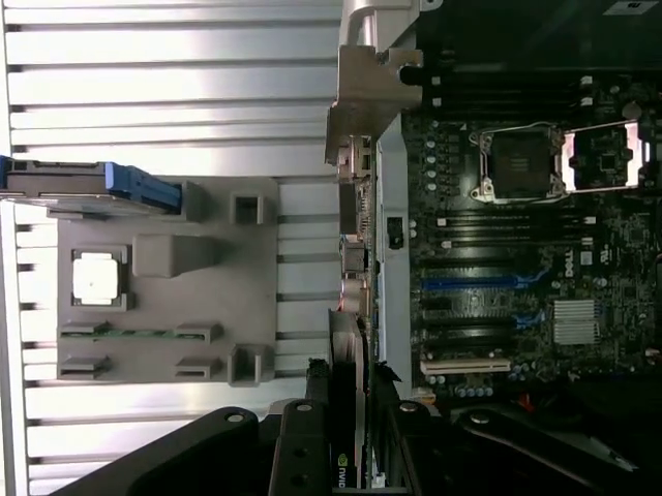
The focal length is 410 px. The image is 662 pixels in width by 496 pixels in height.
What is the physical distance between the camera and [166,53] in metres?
0.41

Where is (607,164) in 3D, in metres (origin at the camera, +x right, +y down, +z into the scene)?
(0.280, -0.089, 0.406)

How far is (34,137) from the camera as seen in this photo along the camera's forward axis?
0.41 m

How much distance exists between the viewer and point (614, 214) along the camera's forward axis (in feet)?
1.34

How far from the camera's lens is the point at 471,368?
396mm

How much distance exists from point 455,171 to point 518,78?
4.47 inches

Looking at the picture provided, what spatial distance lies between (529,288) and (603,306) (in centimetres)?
8.1

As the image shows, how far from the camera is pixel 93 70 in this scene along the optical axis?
1.345ft

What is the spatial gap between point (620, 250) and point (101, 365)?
1.754ft

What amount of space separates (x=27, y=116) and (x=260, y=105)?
0.779 feet

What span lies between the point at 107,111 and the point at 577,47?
0.45 meters

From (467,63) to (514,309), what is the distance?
246mm

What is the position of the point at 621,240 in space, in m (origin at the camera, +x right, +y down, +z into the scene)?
(0.297, -0.013, 0.411)

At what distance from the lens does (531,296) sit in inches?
16.07

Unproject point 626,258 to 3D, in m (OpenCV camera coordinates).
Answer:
(0.302, 0.006, 0.411)

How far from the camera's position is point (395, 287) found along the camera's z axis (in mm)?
252

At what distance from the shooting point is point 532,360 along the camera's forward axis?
41.0 centimetres

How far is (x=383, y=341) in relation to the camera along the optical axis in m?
0.26
